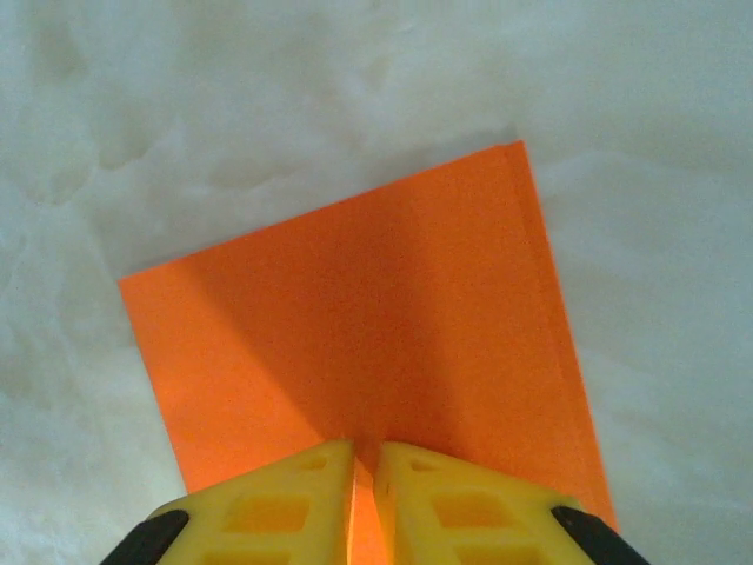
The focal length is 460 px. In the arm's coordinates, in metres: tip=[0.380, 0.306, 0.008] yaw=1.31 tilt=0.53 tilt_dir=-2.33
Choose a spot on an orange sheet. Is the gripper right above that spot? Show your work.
Orange sheet: pixel (395, 312)
Where the gripper would land: (379, 462)
Gap right in the image ≈ 0.005 m
Gap up in the image ≈ 0.032 m
Image right, in the arm's axes = (cos(yaw), sin(yaw)) = (cos(1.31), sin(1.31)) = (0.258, 0.966)
Image up, in the arm's axes = (-sin(yaw), cos(yaw)) = (-0.966, 0.258)
Move = gap right · image right + gap up · image up = 0.005 · (0.258, 0.966) + 0.032 · (-0.966, 0.258) = (-0.030, 0.013) m
New position = tip + move = (0.380, 0.306) + (-0.030, 0.013) = (0.350, 0.319) m
Distance to move = √((-0.030)² + 0.013²) = 0.033 m
Lined up (within 0.02 m)? 0.033 ≥ 0.02, so no
